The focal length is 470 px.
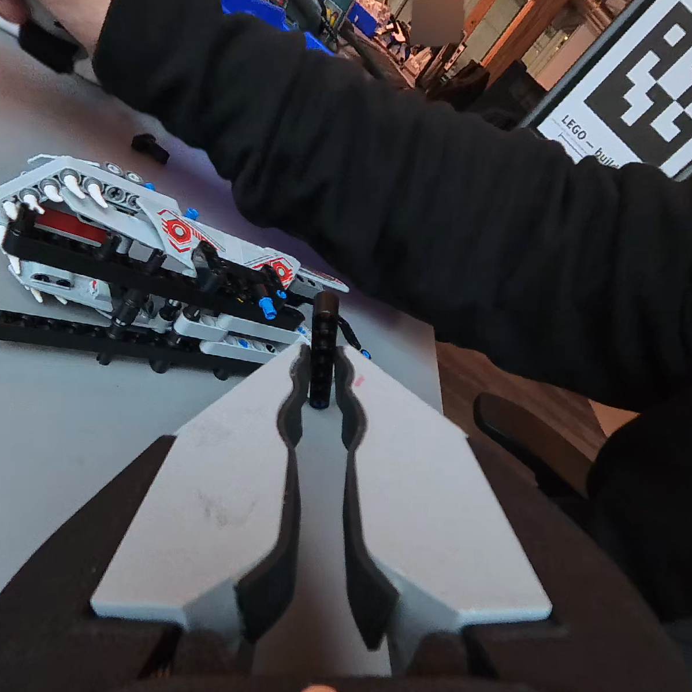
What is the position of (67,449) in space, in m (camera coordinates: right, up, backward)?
(-0.097, -0.037, -0.154)

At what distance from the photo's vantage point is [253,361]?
22.7 cm

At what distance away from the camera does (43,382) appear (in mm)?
167

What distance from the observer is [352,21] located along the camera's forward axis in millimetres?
3034

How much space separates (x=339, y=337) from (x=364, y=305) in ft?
0.491

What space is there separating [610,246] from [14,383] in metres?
0.322

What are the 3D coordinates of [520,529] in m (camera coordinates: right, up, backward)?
(0.028, -0.030, -0.074)

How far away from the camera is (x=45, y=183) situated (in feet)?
0.550

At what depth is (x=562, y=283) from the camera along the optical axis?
1.006ft

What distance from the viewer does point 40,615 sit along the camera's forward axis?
2.27 inches

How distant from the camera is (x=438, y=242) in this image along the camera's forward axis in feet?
0.981

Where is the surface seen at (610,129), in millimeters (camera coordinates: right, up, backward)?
(391, 315, -753)

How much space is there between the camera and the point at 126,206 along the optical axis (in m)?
0.187

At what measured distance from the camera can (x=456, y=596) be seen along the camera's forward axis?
0.063 m
